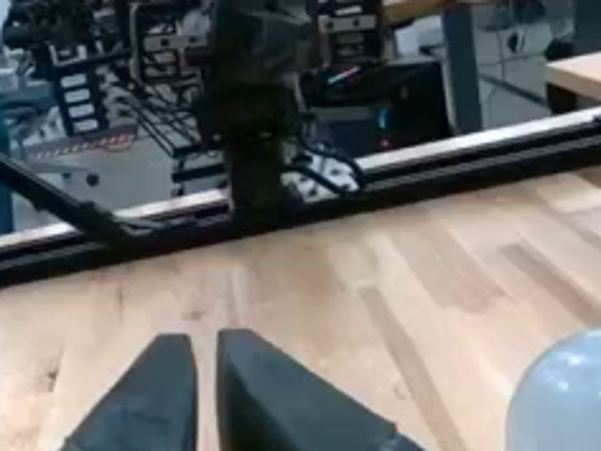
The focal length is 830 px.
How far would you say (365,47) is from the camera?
2.142 feet

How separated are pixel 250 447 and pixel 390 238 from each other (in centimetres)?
61.2

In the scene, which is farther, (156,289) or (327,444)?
(156,289)

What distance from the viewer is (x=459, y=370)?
1.584ft

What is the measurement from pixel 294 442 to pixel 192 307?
552mm

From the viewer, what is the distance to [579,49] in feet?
7.975

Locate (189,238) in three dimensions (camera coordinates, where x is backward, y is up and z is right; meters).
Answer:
(-0.748, -0.012, -0.102)

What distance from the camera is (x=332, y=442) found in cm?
7.5

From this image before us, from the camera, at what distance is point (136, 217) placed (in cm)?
77.9

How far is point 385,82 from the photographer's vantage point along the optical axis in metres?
2.797

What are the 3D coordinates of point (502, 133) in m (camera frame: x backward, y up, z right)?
(-0.931, 0.095, 0.204)

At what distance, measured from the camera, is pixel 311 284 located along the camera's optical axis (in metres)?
0.630

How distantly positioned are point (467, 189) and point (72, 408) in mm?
428

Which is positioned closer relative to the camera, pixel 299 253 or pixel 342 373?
pixel 342 373

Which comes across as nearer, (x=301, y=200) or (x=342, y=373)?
(x=342, y=373)

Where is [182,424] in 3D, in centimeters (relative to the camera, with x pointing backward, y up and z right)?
(-7.6, -1.8, -1.1)

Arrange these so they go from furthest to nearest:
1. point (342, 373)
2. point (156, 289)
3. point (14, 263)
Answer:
point (14, 263) > point (156, 289) > point (342, 373)

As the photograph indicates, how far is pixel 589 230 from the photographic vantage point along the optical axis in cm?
65.1

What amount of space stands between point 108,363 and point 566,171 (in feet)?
1.473

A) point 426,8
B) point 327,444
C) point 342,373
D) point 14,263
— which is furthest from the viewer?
point 426,8

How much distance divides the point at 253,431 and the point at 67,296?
62.5 cm

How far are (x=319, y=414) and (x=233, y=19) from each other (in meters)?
0.519

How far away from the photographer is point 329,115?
269.7 centimetres
